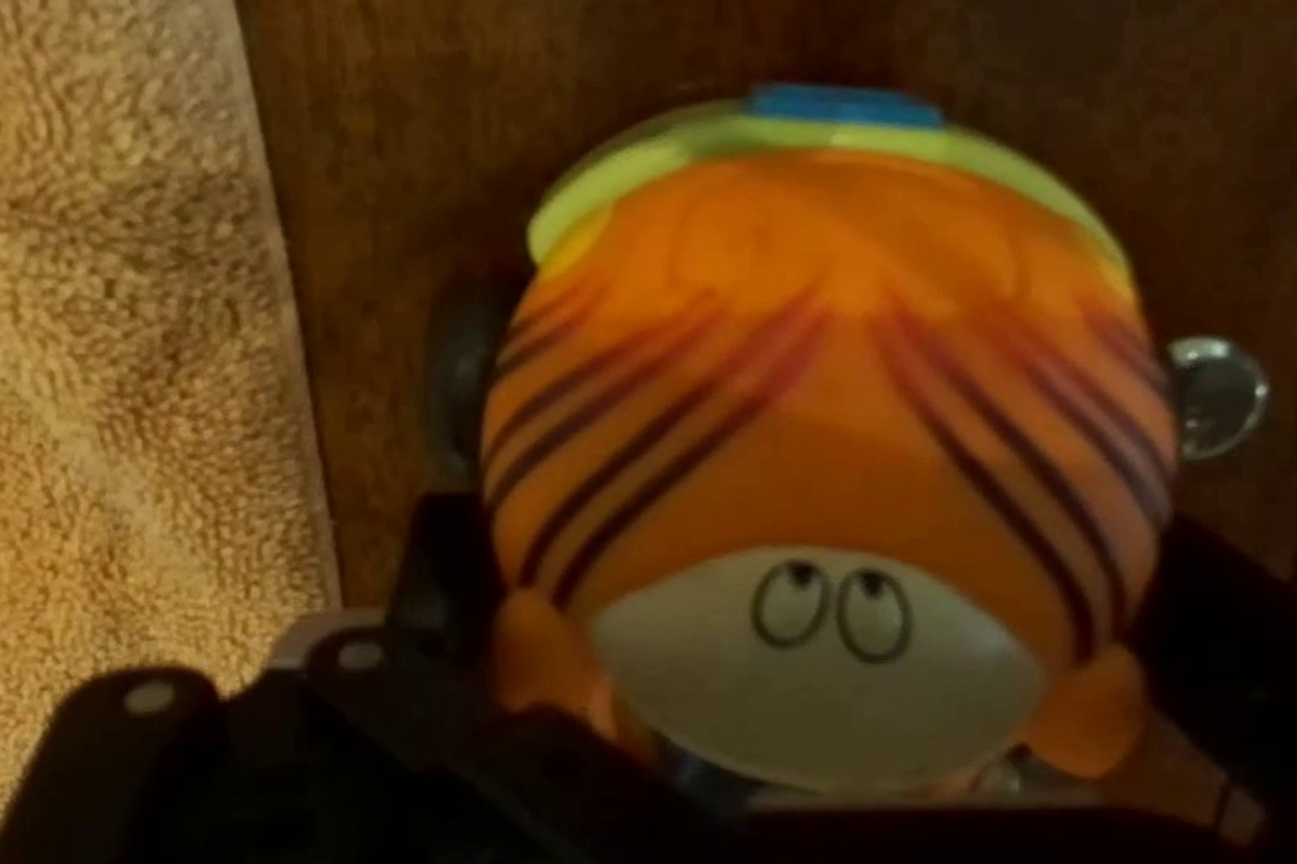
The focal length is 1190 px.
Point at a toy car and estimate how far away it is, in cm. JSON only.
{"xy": [825, 400], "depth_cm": 11.8}
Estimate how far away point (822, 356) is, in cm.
11.9
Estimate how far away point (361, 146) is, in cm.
16.7
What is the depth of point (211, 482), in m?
0.186
